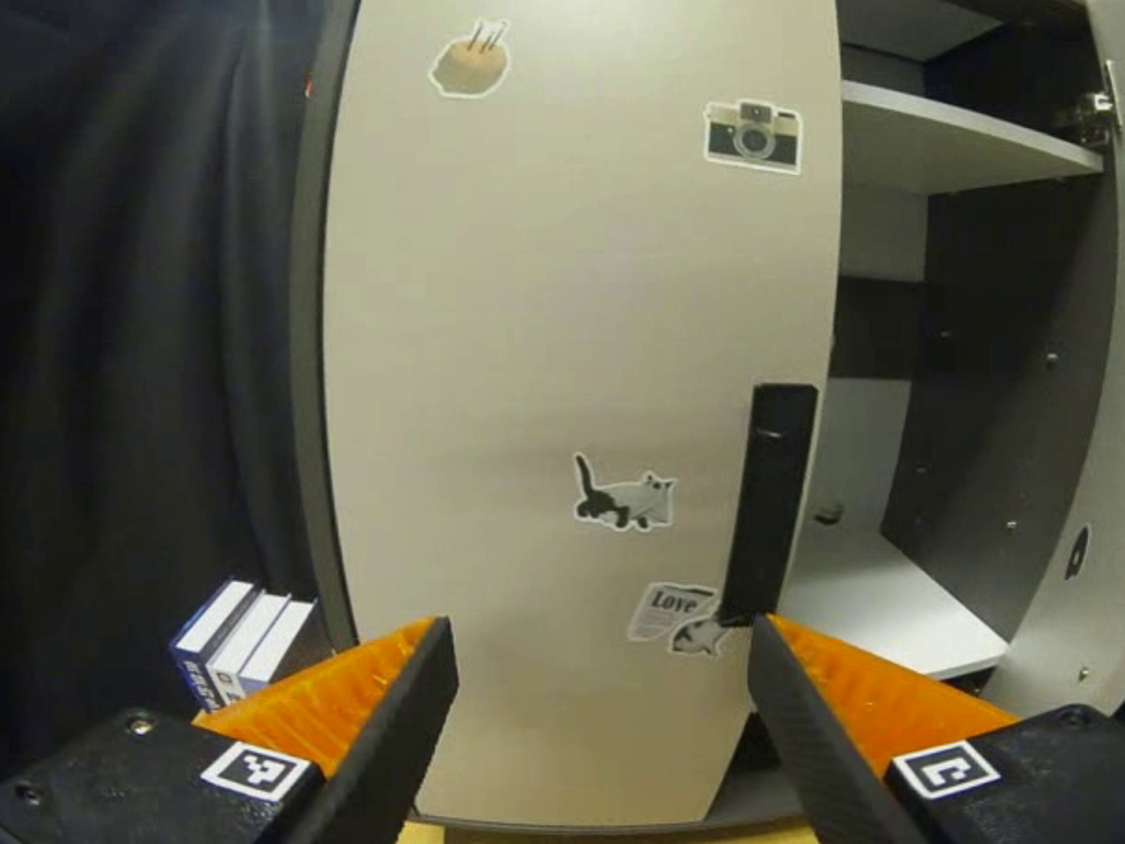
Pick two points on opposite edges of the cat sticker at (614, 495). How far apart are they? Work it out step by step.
Physical span ≈ 5.0 cm
Opposite edges: (578, 487), (672, 510)
Span in pixels = √((672 − 578)² + (510 − 487)²) = 97 px
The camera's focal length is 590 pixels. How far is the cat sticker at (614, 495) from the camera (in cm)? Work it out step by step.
Distance = focal length × physical span ÷ span in pixels = 590 × 5.0 ÷ 97 = 30.4 cm
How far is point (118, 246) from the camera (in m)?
0.592
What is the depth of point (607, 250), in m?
0.267
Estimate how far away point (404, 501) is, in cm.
28.2
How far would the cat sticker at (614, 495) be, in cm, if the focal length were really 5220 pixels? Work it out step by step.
Distance = focal length × physical span ÷ span in pixels = 5220 × 5.0 ÷ 97 = 269.1 cm
